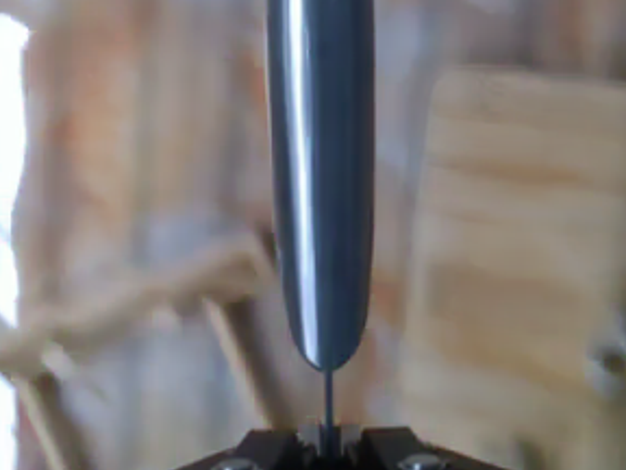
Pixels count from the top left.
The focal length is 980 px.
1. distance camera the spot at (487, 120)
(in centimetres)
Around 39.4 cm.
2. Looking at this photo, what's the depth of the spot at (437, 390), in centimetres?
Roughly 41.5 cm from the viewpoint.
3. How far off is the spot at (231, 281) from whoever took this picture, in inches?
Estimated at 17.1 in.
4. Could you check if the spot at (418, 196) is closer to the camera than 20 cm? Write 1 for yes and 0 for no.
0
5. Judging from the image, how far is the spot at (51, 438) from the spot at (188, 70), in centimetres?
~18.3 cm
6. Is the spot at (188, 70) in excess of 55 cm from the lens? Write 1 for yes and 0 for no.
0
